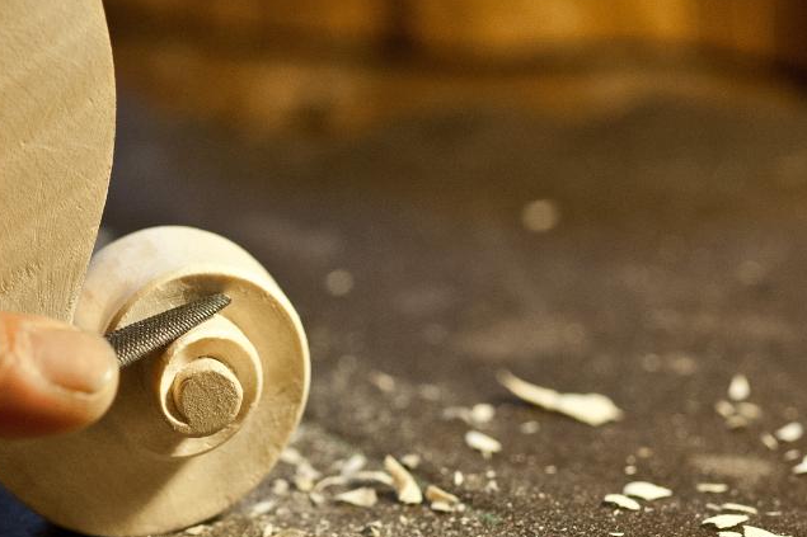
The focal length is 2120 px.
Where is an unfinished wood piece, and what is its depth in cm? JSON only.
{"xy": [170, 395], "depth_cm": 31.7}
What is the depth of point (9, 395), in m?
0.285
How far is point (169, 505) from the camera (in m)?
0.335
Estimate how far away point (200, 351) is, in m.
0.318
